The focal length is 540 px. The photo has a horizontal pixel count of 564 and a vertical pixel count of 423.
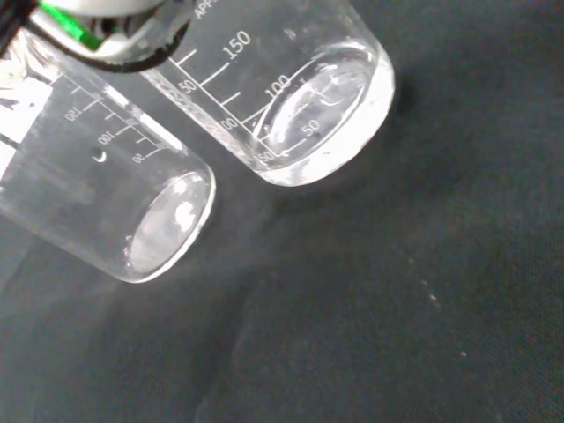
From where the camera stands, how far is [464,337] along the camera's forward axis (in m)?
0.12

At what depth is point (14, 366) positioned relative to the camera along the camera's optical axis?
0.26 m

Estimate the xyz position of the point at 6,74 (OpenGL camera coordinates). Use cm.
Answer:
(-8.5, 4.2, -16.6)

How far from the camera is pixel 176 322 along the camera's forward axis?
0.19m

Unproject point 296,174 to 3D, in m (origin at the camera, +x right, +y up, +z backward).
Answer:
(0.004, 0.013, -0.180)

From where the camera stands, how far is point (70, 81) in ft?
0.61

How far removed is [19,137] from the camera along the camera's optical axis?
181 millimetres

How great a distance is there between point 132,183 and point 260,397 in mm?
105

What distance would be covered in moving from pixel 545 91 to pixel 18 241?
0.34 meters

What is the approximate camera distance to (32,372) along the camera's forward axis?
0.24 meters

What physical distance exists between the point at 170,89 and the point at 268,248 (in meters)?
0.06

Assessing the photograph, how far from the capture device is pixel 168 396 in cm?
17.1

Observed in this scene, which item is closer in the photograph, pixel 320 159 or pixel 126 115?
pixel 320 159

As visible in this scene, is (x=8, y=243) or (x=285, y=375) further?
(x=8, y=243)

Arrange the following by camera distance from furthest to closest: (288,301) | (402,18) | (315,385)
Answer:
(402,18)
(288,301)
(315,385)

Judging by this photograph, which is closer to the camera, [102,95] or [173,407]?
[173,407]

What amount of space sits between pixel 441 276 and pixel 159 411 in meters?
0.10

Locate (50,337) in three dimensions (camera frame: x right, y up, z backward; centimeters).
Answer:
(-10.8, -5.8, -25.2)

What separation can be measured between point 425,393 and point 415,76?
0.348 ft

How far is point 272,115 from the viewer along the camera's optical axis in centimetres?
16.3

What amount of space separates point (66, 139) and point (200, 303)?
2.90 inches

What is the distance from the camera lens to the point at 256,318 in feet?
0.54

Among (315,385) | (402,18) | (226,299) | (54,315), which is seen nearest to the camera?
(315,385)
